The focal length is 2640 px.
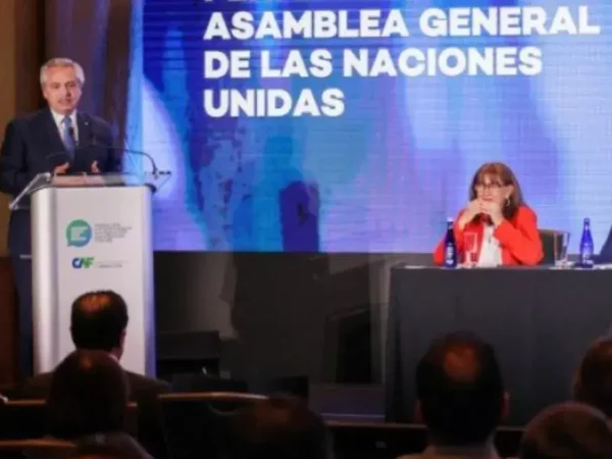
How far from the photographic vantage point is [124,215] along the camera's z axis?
11.4 meters

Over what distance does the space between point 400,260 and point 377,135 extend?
0.70m

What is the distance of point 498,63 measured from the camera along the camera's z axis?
14222 millimetres

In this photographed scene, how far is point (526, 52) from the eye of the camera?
14.2 metres

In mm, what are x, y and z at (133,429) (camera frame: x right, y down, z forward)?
(-443, 513, 6764)

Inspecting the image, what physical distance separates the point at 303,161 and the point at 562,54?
1.60 metres

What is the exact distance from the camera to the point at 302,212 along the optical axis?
1470 cm

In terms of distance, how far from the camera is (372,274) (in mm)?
14700

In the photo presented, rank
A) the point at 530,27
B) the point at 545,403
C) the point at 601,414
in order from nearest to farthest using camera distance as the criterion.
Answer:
1. the point at 601,414
2. the point at 545,403
3. the point at 530,27

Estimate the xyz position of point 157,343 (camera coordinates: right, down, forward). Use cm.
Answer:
(-81, 62, 1440)

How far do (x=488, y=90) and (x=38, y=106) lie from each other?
2.83m

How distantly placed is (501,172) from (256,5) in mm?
3174

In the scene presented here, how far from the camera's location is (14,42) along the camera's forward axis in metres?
15.2

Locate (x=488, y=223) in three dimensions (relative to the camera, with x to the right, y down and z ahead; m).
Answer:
(0.82, -0.03, 11.83)

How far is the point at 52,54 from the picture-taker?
1525 cm

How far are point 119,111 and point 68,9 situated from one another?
2.27ft

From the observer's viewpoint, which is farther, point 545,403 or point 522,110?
point 522,110

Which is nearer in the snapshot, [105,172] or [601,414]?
[601,414]

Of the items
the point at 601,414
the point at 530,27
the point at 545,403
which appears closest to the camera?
the point at 601,414

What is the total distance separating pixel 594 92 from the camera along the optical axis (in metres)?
14.2

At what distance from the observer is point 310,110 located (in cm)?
1463

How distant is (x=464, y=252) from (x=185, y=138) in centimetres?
360
